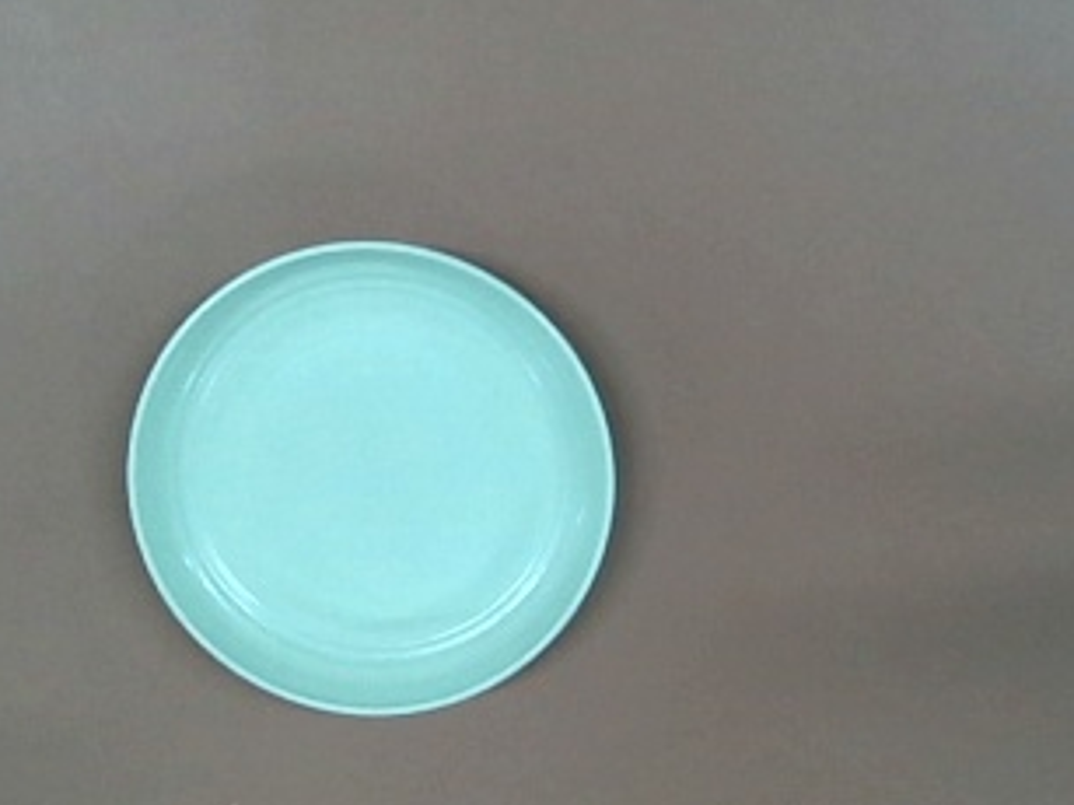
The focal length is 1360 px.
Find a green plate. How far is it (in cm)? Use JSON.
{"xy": [369, 477], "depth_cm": 57.5}
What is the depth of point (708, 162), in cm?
55.4
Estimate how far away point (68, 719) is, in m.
0.603
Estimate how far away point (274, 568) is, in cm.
58.2
